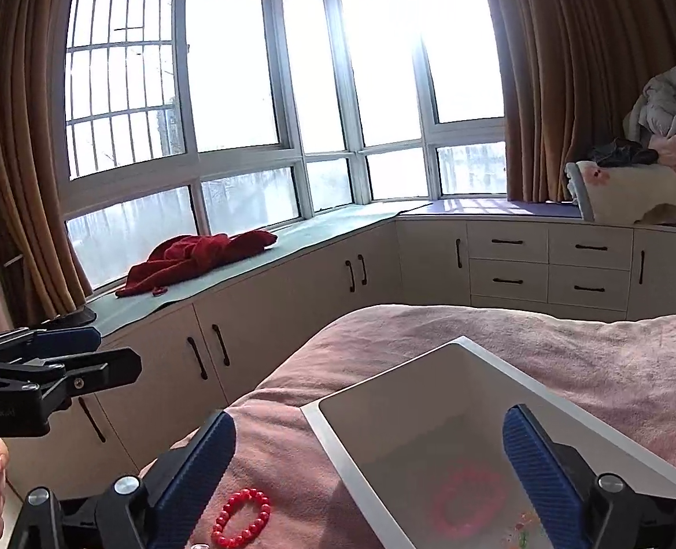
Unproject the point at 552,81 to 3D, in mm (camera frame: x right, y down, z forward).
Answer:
(1000, -981, 1311)

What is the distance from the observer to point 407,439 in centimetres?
35.2

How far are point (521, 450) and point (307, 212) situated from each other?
2.064m

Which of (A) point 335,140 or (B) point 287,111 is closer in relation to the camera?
(B) point 287,111

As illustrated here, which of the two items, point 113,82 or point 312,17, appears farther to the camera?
point 312,17

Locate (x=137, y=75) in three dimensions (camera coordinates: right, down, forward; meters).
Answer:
(-1.134, -1.131, 1.523)

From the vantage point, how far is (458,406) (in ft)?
1.196

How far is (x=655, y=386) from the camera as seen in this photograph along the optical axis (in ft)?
0.908

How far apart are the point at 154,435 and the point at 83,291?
0.668m

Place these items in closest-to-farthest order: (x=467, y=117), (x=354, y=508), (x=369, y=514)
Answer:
(x=369, y=514) < (x=354, y=508) < (x=467, y=117)

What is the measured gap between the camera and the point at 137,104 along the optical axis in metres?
1.564

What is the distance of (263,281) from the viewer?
1101 mm

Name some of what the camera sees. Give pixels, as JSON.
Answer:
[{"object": "white box", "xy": [370, 481]}, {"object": "red bead bracelet", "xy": [242, 518]}, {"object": "pink bead bracelet", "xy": [466, 501]}]

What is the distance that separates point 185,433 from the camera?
880mm

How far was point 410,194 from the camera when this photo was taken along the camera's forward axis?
230.0 centimetres

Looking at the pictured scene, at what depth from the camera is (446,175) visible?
209.1 cm

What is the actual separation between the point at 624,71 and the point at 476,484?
196.7 centimetres

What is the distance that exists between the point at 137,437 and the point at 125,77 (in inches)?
70.42
